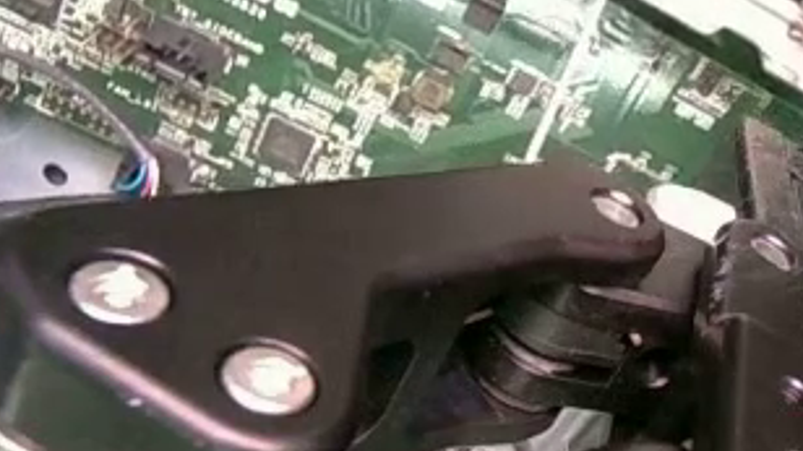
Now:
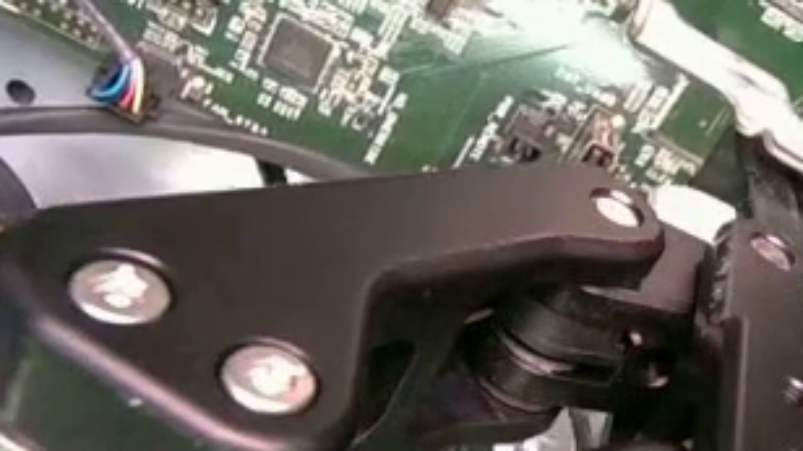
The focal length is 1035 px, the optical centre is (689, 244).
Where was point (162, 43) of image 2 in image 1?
[173, 138]
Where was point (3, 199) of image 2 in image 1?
hidden
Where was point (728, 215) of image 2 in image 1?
moved
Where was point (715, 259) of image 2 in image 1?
on the gripper
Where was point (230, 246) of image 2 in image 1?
on the gripper
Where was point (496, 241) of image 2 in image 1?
on the gripper
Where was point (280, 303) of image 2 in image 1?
on the gripper
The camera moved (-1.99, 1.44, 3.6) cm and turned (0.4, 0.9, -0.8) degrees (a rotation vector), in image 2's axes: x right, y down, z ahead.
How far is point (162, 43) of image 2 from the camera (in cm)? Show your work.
Match in image 1: (173, 138)
Lens distortion: small
Corrected for the turn = (173, 138) rotated by (-0.4, -0.9, 0.8) degrees = (154, 137)
Shift in y = 137 - 43 = 94 px
Pixels from centre = 137 - 244 = -107 px
Depth = (focal length * move down - pixels from centre * move ahead) / shift = (1035 * 1.44 - (-107) * 3.6) / 94 = (1490.4 - (-385.2)) / 94 = 1875.6 / 94 = 20.0 cm
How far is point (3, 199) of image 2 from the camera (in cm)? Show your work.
Match in image 1: hidden, so can't triangulate
Estimated depth ~ 18.9 cm
